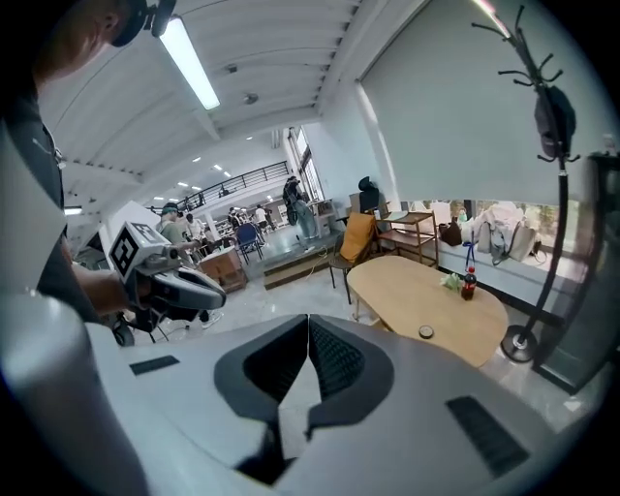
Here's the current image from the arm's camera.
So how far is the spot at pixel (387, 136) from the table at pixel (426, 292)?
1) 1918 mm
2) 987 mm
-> 1
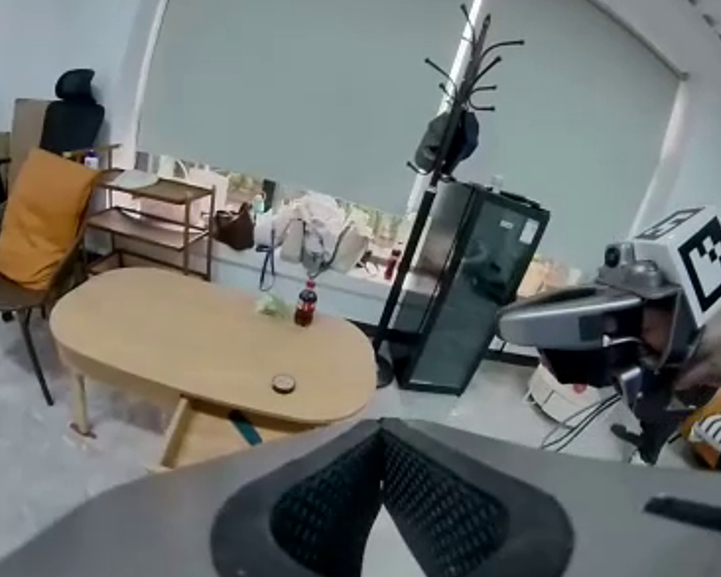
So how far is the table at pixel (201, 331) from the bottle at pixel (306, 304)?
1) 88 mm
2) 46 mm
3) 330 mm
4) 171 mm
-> 3
